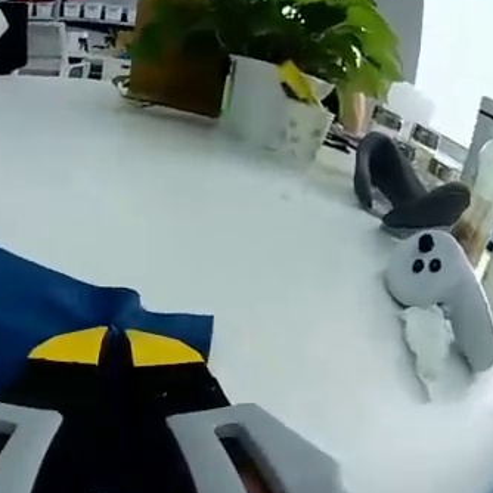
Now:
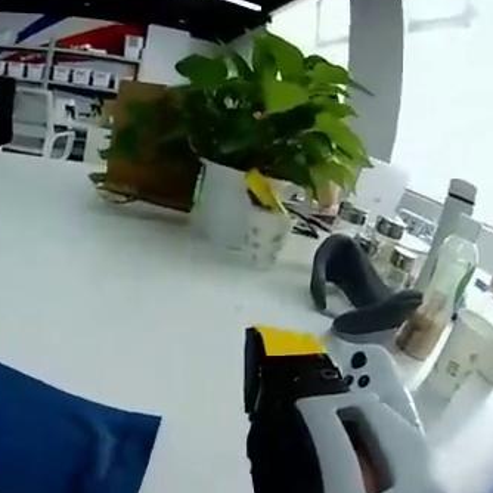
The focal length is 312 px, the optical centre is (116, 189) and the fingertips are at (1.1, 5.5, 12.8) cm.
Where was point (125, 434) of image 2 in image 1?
[181, 335]
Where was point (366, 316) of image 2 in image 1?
[415, 211]
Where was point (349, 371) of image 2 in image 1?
[415, 257]
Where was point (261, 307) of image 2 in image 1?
[308, 200]
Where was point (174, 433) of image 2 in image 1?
[227, 329]
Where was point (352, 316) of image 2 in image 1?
[400, 211]
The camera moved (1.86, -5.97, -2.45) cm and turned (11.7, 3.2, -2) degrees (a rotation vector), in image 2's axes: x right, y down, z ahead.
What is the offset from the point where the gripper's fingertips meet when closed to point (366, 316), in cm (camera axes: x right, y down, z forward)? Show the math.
Same point in image 1: (415, 211)
Lens distortion: too large to triangulate
Depth ≈ 21.6 cm
Right of the camera ≈ 25.1 cm
Down from the camera ≈ 12.8 cm
Offset = (right, down, depth) − fingertips = (25.1, 12.8, 21.6) − (1.1, 5.5, 12.8) = (24.0, 7.3, 8.8) cm
Between the fingers? no
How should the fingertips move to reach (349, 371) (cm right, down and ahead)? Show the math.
Same point in image 1: (415, 257)
Lens distortion: too large to triangulate
Depth ≈ 16.2 cm
Right of the camera ≈ 18.5 cm
Down from the camera ≈ 14.4 cm
Offset = (right, down, depth) − fingertips = (18.5, 14.4, 16.2) − (1.1, 5.5, 12.8) = (17.4, 8.9, 3.4) cm
Between the fingers? no
